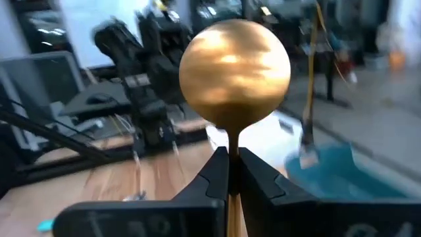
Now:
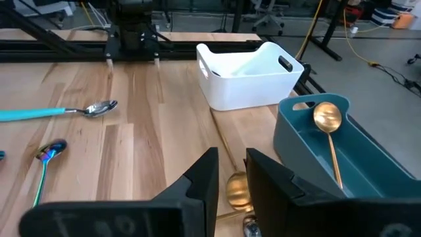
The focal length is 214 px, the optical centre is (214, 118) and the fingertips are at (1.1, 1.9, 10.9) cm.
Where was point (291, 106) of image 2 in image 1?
[298, 164]
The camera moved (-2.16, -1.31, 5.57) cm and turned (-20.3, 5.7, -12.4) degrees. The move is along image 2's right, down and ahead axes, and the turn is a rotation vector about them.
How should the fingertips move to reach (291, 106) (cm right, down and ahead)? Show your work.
In image 1: (298, 164)
Lens distortion: small
With the camera's turn undone = (298, 164) rotated by (20.3, -5.7, 12.4) degrees = (269, 101)
Disparity in x = 269 - 291 = -22 px
Pixels from centre = 269 - 214 = 55 px
Depth = (focal length × move right - pixels from centre × move ahead) / disparity = (214 × (-2.16) - 55 × 5.57) / (-22) = (-462.24 - 306.35) / (-22) = -768.59 / (-22) = 34.9 cm
Right of the camera ≈ 12.6 cm
Down from the camera ≈ -1.8 cm
Offset = (right, down, depth) - fingertips = (12.6, -1.8, 34.9) - (1.1, 1.9, 10.9) = (11.5, -3.7, 24.0) cm
Between the fingers? no
